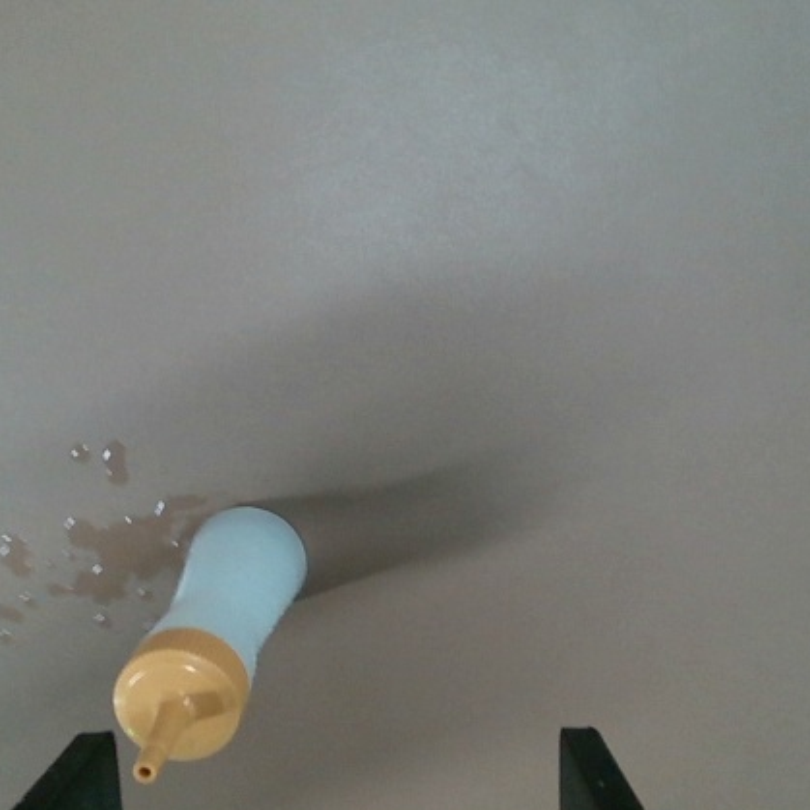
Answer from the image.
Query: Robot, is the sauce near (209, 635) under 2.8 inches from your finger tips? Yes or no?
Result: No
